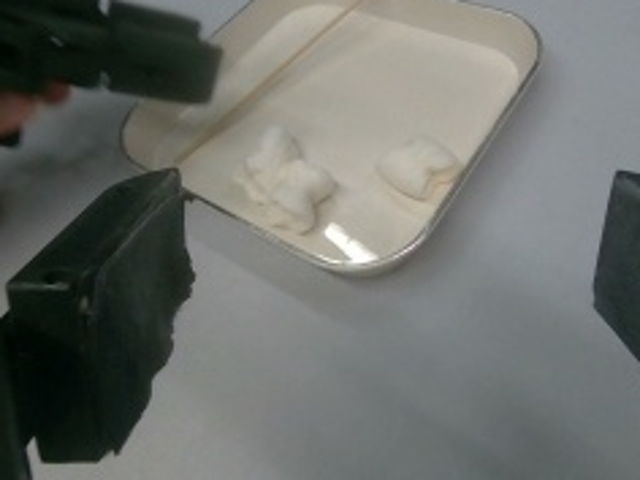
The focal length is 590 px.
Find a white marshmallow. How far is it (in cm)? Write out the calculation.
Pixel: (418, 166)
Opposite edges: (391, 186), (445, 150)
Size in the image = sqrt((445 - 391)^2 + (186 - 150)^2) = 65 px
Actual size ≈ 2.5 cm
Distance = focal length * actual size / size in the image = 590 * 2.5 / 65 = 22.7 cm
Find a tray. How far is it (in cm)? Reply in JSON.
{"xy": [418, 69], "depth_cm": 27.8}
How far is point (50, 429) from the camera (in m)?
0.068
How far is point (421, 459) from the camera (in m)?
0.173
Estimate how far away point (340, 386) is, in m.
0.191
